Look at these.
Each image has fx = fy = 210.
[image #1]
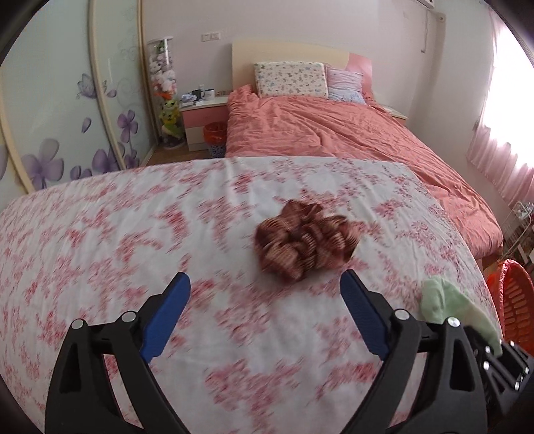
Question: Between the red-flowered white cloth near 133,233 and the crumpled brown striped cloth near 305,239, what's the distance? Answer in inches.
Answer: 7.3 inches

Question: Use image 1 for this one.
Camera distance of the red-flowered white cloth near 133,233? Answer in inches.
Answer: 7.8 inches

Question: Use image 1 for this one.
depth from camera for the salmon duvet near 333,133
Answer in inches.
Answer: 42.3 inches

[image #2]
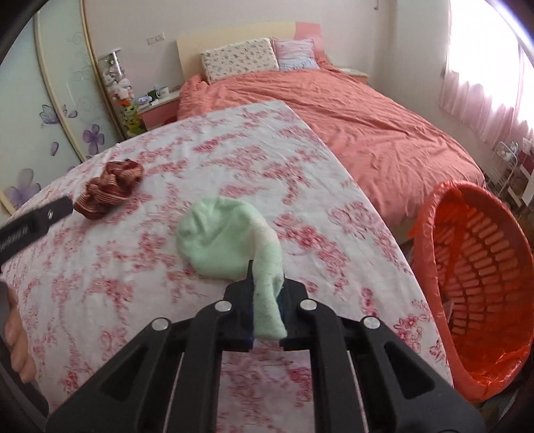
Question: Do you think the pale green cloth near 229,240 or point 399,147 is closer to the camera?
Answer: The pale green cloth near 229,240

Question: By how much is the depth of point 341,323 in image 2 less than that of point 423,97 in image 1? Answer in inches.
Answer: 70.6 inches

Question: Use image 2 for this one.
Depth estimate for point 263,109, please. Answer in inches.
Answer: 12.1 inches

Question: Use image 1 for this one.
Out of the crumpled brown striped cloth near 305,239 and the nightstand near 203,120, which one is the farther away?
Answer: The nightstand

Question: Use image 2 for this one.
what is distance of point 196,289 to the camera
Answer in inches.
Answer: 5.0 inches

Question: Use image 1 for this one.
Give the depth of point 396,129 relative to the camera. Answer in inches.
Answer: 49.9 inches

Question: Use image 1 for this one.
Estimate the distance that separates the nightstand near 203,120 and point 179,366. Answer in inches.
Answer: 71.7 inches

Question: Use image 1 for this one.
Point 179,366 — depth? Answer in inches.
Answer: 4.4 inches

